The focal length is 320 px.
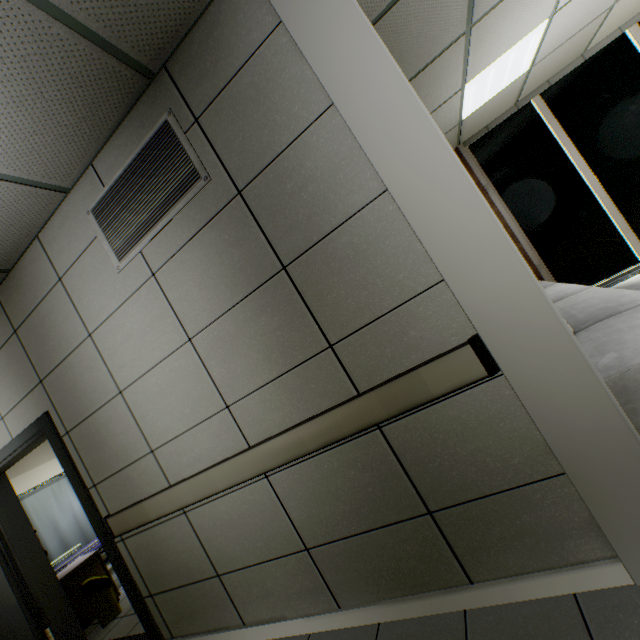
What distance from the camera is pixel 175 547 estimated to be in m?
2.37

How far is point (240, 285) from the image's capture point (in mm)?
1837

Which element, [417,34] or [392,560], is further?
[417,34]

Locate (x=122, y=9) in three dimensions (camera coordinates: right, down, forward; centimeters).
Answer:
(-91, -143, 147)

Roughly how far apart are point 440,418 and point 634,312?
1.69m

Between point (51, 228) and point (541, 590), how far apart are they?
12.0 ft

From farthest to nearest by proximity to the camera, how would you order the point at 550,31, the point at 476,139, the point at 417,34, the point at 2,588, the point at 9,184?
1. the point at 476,139
2. the point at 550,31
3. the point at 2,588
4. the point at 417,34
5. the point at 9,184

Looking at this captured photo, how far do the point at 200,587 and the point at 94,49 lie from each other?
11.0 ft

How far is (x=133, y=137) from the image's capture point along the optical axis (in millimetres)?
1969

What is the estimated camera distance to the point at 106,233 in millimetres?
2156

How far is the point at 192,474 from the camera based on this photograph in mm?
2193

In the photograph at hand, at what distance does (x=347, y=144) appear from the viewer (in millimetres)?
1509

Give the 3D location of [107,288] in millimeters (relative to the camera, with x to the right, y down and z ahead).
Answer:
(-1488, -221, 2240)

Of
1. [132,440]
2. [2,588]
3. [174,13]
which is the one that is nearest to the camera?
[174,13]

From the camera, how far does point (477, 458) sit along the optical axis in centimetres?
150

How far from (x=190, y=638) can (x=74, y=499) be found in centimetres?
500

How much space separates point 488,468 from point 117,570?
9.95 feet

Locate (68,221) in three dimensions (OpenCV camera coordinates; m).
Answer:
(-1.80, -0.70, 2.29)

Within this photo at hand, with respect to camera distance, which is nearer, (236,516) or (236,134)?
(236,134)

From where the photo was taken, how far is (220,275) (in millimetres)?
1877

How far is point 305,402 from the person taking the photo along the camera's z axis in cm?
179

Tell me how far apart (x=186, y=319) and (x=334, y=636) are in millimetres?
2073

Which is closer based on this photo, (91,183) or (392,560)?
(392,560)
